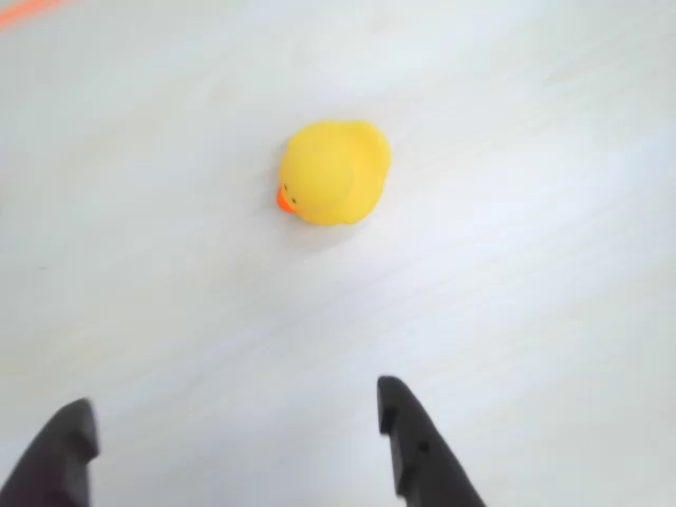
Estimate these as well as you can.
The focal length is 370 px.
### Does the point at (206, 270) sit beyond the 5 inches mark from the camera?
yes

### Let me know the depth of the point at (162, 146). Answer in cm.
Looks like 22.3 centimeters.

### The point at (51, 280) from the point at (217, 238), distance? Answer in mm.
Close to 97 millimeters.

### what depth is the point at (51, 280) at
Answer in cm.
21.1 centimeters or so.

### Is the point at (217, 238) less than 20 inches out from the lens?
yes

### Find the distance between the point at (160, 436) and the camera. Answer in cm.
19.6 centimeters.

